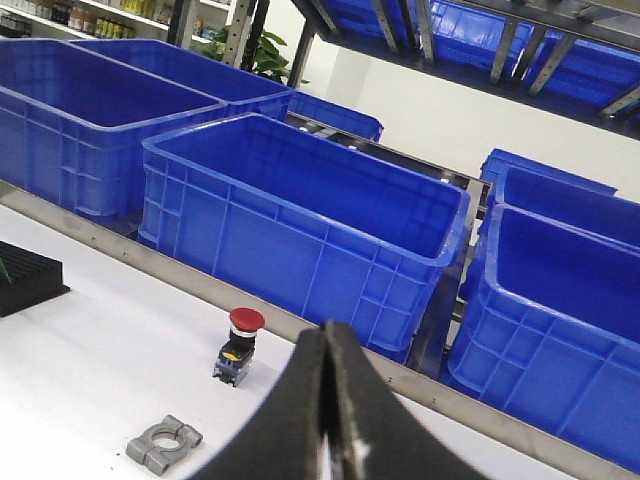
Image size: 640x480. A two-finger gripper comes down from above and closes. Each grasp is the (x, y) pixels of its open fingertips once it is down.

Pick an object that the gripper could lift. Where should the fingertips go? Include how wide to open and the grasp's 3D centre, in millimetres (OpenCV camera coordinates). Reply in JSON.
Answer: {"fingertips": [[213, 333], [266, 348]], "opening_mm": 60, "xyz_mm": [-83, 121, 533]}

